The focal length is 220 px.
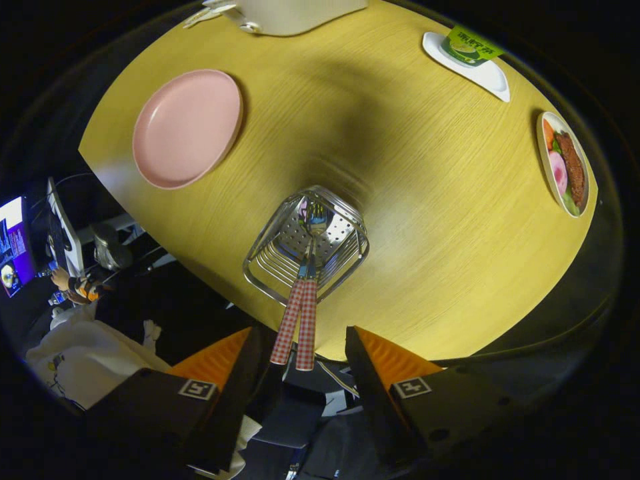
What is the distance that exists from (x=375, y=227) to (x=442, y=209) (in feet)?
0.284

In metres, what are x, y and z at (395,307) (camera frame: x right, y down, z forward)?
(0.108, 0.106, 0.282)

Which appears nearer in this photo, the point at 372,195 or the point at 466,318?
the point at 372,195

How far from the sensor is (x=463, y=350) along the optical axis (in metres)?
0.300

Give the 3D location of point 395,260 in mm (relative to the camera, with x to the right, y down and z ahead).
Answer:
(93, 28, 256)

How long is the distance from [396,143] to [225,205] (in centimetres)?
22.5

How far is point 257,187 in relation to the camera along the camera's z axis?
0.248 meters

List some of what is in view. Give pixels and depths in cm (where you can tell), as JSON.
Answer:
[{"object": "fork", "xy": [288, 323]}, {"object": "wooden table", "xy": [447, 220], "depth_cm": 23.1}, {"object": "green-lidded cup", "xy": [473, 47]}, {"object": "wire cutlery holder", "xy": [274, 263]}, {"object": "pink plate", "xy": [187, 128], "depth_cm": 22.0}]

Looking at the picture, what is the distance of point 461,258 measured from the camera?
244mm

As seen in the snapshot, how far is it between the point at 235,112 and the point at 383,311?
359 mm

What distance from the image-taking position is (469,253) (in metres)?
0.240

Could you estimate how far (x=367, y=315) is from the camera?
0.968 feet

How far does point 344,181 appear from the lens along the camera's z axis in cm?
23.2

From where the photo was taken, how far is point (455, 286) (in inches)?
10.13

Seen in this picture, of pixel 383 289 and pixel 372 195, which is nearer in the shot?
pixel 372 195

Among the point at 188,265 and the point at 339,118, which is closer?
the point at 339,118

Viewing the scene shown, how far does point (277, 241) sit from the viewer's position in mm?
259

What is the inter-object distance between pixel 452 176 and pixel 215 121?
29.8cm
